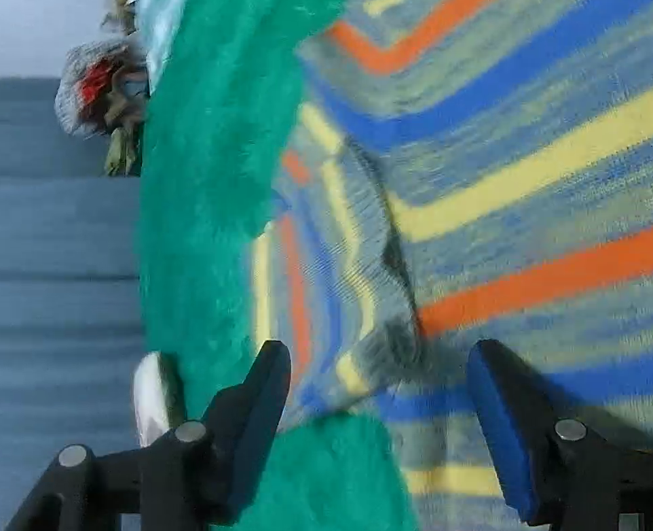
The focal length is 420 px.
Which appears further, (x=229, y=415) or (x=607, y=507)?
(x=229, y=415)

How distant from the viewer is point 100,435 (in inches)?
54.94

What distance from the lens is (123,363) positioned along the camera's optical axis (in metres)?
1.599

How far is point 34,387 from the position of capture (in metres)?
1.302

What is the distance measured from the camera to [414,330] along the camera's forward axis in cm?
13.6

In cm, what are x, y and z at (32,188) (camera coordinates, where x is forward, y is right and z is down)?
(147.4, -128.5, -30.6)

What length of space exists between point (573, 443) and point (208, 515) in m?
0.071

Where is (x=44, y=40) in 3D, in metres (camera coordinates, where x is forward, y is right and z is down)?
(1.469, -1.403, -1.035)

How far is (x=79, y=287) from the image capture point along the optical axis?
156.1 centimetres

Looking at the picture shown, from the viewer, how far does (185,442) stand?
0.254 feet

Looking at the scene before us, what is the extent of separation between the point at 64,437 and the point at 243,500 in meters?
1.702

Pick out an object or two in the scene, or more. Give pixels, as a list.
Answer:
- folded-in sleeve (331, 278)
- striped sweater (640, 197)

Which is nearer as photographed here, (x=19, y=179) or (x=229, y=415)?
(x=229, y=415)

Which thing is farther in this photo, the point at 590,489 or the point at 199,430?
the point at 199,430

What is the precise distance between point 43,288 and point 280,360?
177.0 cm

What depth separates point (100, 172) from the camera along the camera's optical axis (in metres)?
1.759

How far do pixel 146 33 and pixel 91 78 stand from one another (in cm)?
77.1

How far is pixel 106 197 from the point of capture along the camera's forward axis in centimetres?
168.9
